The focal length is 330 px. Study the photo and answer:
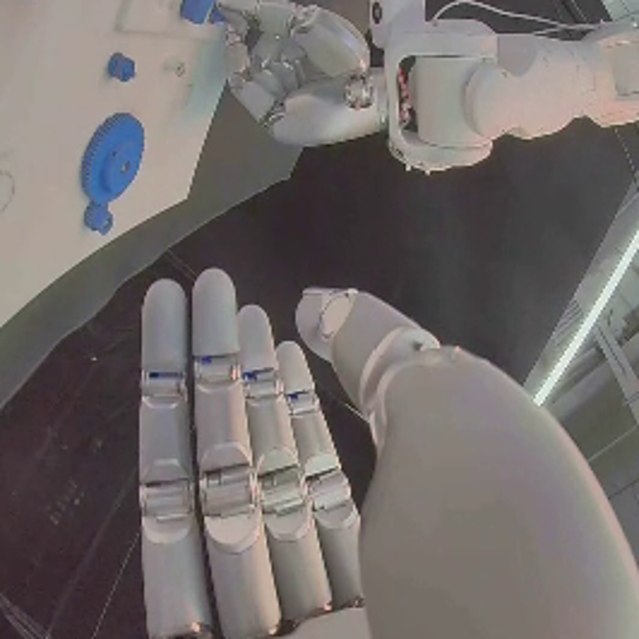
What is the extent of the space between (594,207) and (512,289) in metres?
0.429

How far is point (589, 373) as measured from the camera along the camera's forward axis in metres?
2.065

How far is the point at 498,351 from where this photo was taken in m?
1.061

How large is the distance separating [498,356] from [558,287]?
0.318 meters

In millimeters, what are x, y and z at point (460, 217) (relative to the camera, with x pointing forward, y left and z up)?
(966, -431, 277)

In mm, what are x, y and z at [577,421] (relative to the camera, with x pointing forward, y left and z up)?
(1947, -2020, -564)

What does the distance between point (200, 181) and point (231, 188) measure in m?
0.128

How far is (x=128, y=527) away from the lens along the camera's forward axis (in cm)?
63.9

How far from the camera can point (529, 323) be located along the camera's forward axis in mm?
1024

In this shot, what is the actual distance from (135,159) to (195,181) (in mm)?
171

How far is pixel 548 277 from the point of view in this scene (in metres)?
0.977

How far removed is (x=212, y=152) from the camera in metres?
0.422

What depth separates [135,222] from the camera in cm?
33.9

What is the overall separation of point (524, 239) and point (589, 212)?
300 mm

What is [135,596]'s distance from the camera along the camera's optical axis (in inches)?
23.06

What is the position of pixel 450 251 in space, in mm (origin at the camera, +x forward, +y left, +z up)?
(995, -412, 190)

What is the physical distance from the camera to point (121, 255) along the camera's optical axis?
34.9 cm

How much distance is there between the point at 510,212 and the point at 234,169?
863 millimetres
